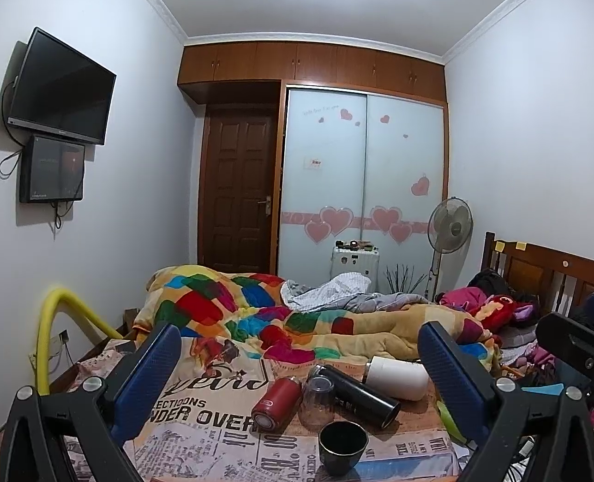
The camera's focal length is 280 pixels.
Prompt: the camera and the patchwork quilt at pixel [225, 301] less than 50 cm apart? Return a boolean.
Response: false

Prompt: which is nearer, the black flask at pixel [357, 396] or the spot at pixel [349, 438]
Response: the spot at pixel [349, 438]

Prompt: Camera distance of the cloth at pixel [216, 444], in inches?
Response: ~15.3 in

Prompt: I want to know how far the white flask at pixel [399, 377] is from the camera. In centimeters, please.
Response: ~50.3 cm

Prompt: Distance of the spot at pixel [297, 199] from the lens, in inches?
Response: ~94.6 in

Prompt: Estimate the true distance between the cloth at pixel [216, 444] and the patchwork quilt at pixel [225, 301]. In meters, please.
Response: ~0.724 m

